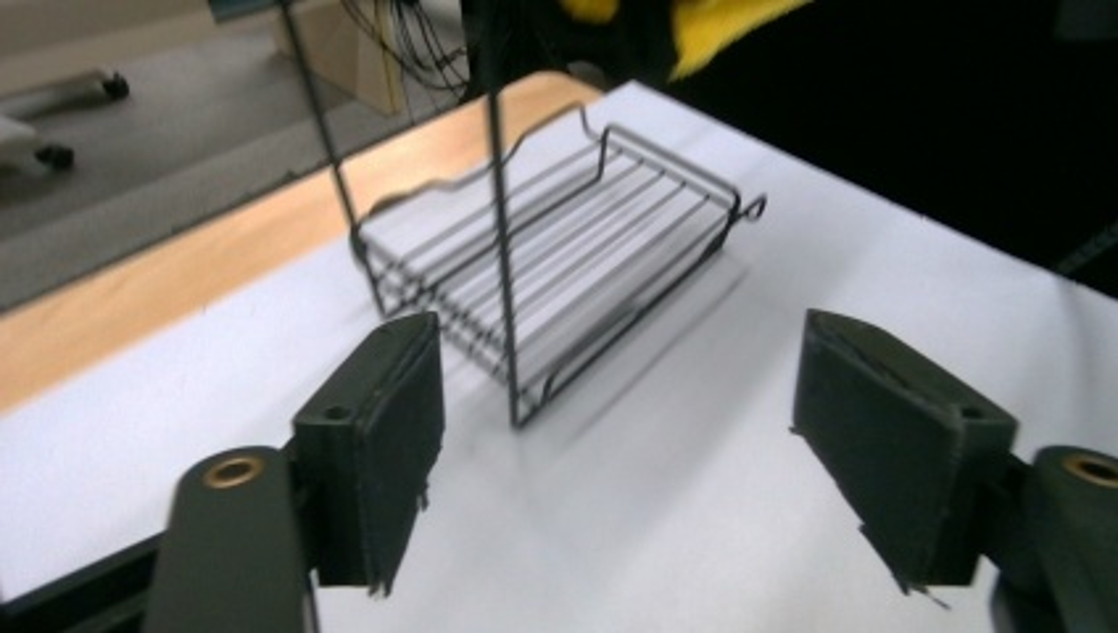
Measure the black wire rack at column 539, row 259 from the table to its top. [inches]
5.0 inches
